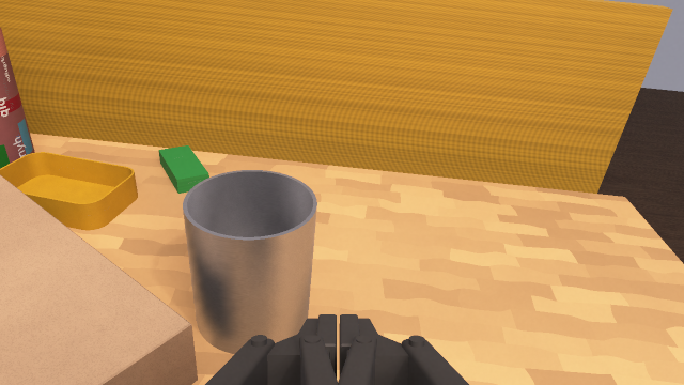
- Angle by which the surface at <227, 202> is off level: 89 deg
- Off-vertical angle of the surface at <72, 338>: 90 deg
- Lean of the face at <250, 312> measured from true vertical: 1 deg
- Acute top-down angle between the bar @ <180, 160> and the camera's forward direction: 34 deg
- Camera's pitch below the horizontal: 30 deg
